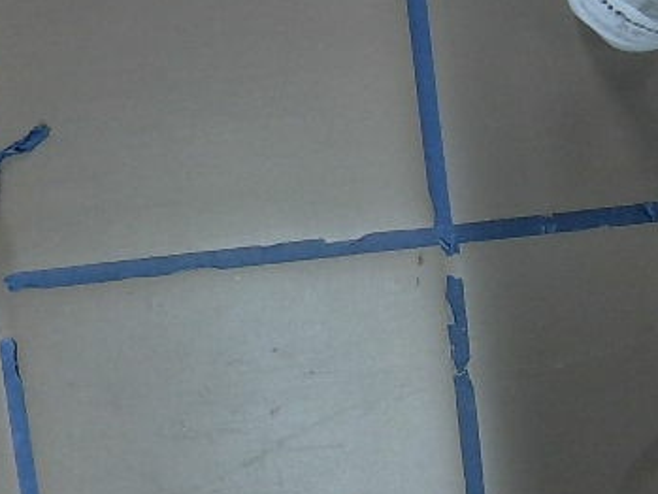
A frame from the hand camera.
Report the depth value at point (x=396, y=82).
Roughly 44.2 centimetres.
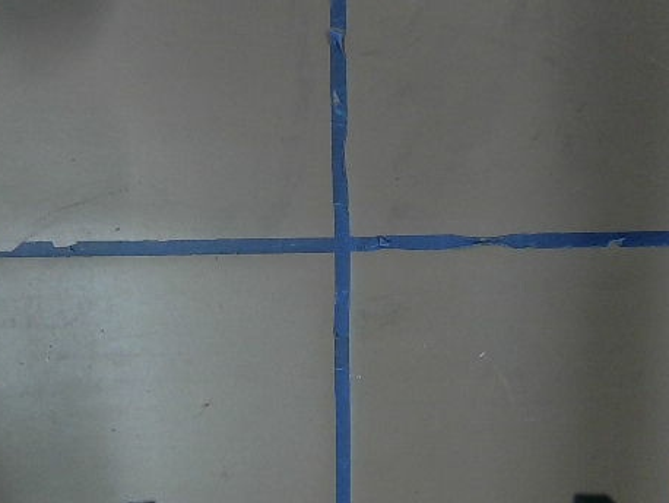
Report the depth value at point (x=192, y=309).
Roughly 44.9 centimetres.
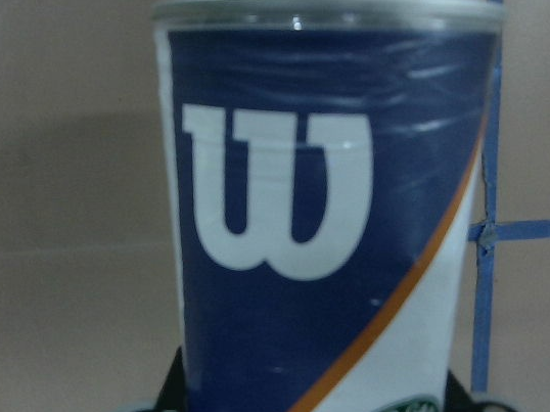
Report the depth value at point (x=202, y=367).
Roughly 12.0 centimetres.
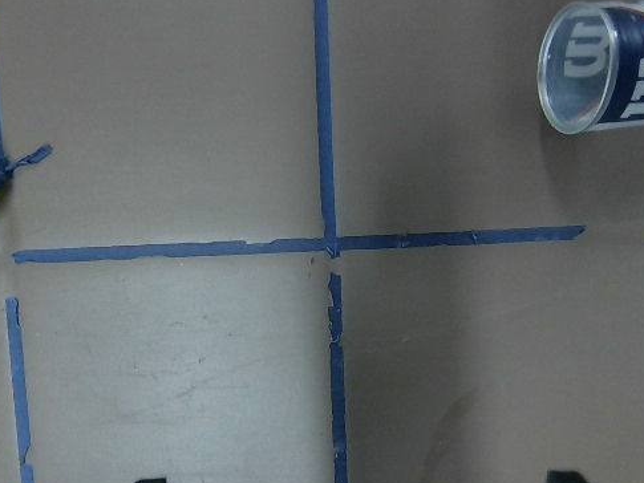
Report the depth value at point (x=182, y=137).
Roughly 44.6 centimetres.
